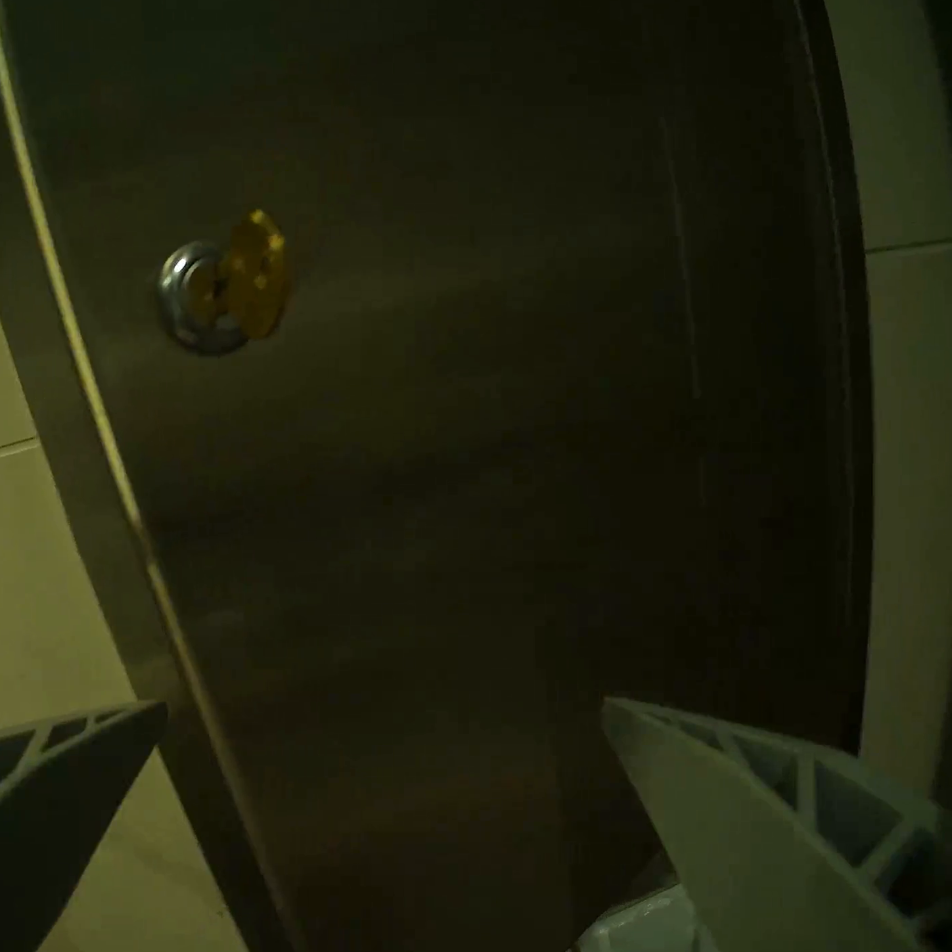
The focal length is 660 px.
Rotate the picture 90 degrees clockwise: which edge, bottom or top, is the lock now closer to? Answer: top
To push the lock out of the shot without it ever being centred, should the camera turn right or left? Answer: right
